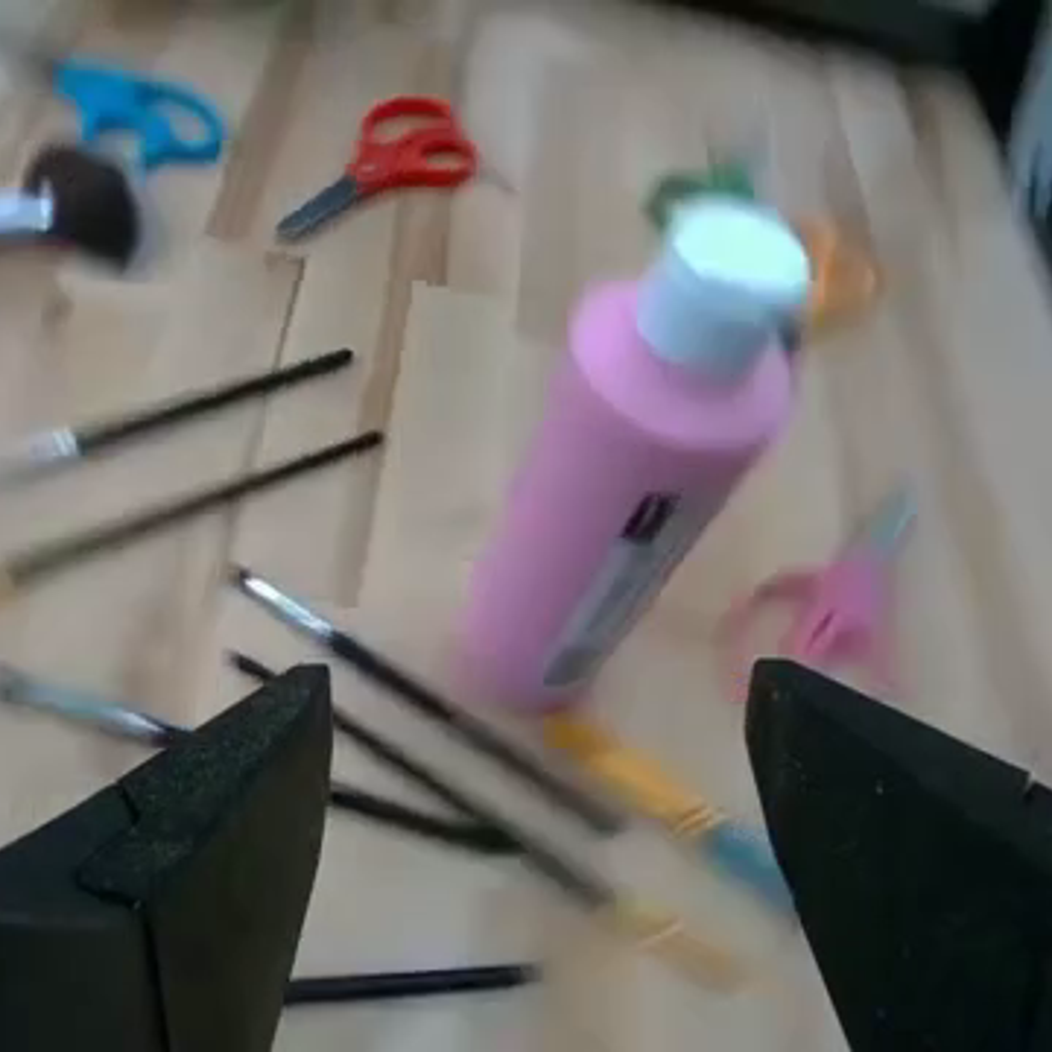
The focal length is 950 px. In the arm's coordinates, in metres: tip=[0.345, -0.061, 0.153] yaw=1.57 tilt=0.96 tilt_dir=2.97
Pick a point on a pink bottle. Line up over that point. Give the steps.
Pink bottle: at (673, 384)
Going straight down, the gripper lands at: (347, 957)
Gap right in the image ≈ 0.040 m
Gap up in the image ≈ 0.083 m
Image right, in the arm's axes = (cos(yaw), sin(yaw)) = (cos(1.57), sin(1.57)) = (0.001, 1.000)
Image up, in the arm's axes = (-sin(yaw), cos(yaw)) = (-1.000, 0.001)
Move = gap right × image right + gap up × image up = 0.040 × (0.001, 1.000) + 0.083 × (-1.000, 0.001) = (-0.083, 0.040) m
Target = tip + move = (0.345, -0.061) + (-0.083, 0.040) = (0.262, -0.021) m
Length of the move = √((-0.083)² + 0.040²) = 0.092 m
Already lined up (within 0.02 m)? 0.092 ≥ 0.02, so no
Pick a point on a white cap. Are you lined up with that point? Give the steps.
White cap: at (726, 281)
Going straight down, the gripper lands at: (347, 957)
Gap right in the image ≈ 0.041 m
Gap up in the image ≈ 0.087 m
Image right, in the arm's axes = (cos(yaw), sin(yaw)) = (cos(1.57), sin(1.57)) = (0.001, 1.000)
Image up, in the arm's axes = (-sin(yaw), cos(yaw)) = (-1.000, 0.001)
Move = gap right × image right + gap up × image up = 0.041 × (0.001, 1.000) + 0.087 × (-1.000, 0.001) = (-0.087, 0.041) m
Target = tip + move = (0.345, -0.061) + (-0.087, 0.041) = (0.258, -0.020) m
Length of the move = √((-0.087)² + 0.041²) = 0.096 m
Lined up (within 0.02 m)? 0.096 ≥ 0.02, so no
